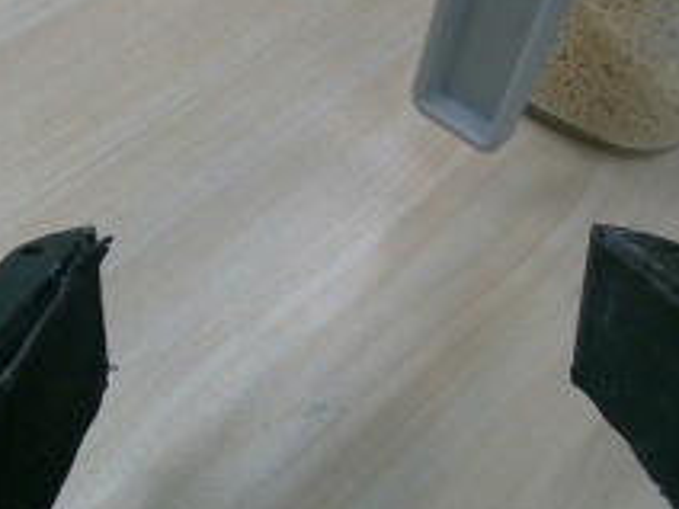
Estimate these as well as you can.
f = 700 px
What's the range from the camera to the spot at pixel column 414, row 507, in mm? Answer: 128 mm
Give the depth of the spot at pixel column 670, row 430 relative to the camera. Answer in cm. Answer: 8.4 cm
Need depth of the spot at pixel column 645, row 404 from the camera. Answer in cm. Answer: 8.8 cm
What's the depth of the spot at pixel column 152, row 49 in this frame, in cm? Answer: 18.5 cm
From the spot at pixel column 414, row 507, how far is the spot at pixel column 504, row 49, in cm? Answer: 8.4 cm
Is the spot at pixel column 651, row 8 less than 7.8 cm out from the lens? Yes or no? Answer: No
